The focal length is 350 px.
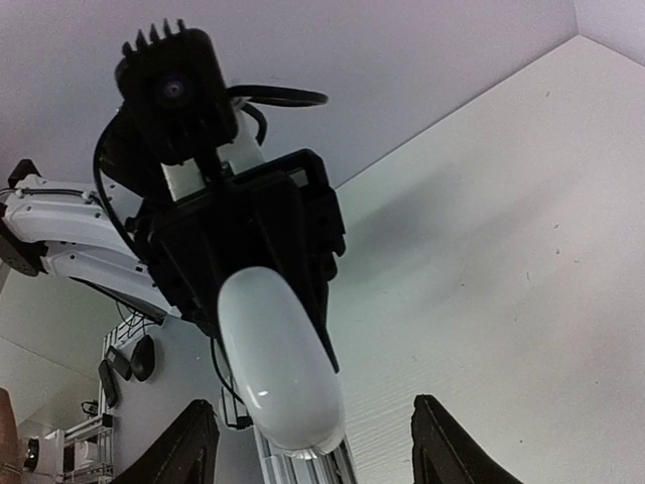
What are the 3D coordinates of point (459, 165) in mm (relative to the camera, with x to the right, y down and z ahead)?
(216, -115, 483)

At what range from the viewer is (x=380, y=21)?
0.419 meters

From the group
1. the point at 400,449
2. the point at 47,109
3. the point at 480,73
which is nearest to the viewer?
the point at 400,449

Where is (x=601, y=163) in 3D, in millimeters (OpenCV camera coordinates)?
(380, -105, 345)

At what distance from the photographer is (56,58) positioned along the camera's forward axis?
336 mm

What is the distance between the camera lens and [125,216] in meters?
0.284

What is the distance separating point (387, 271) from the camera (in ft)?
1.511

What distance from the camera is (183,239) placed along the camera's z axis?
140 mm

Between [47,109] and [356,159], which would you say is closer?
[47,109]

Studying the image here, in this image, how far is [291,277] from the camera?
0.413 feet

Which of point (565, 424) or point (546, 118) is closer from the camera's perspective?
point (565, 424)

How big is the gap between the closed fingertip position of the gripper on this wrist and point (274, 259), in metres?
0.061

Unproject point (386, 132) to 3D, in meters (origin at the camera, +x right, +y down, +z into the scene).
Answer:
(0.118, -0.183, 0.550)

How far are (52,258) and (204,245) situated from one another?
1.059 ft

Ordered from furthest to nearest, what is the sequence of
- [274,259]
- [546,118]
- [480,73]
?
[480,73] → [546,118] → [274,259]

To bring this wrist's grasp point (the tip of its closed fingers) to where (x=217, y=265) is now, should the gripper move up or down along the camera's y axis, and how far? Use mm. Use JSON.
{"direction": "up", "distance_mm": 43}

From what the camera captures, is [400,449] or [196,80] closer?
[196,80]

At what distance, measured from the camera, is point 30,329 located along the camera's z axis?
1.125 metres

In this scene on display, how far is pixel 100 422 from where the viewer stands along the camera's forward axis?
596 mm

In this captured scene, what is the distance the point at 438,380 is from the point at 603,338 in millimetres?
188

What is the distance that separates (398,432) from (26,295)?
141.3 cm

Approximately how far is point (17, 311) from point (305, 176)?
1.546m

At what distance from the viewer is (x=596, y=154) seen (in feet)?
1.163

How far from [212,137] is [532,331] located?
355 millimetres

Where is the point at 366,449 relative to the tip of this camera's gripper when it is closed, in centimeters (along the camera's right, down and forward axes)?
(5.9, 18.3, 25.1)

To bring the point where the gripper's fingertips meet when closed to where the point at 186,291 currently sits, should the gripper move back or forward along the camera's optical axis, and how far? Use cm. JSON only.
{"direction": "forward", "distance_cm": 8.0}

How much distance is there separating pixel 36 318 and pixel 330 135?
1.412m
